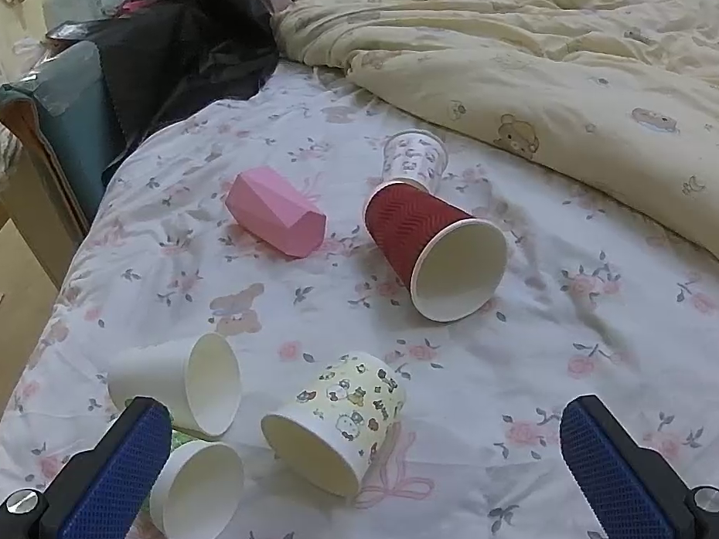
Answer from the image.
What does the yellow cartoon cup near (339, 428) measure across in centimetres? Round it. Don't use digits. six centimetres
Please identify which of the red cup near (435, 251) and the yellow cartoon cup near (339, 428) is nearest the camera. the yellow cartoon cup
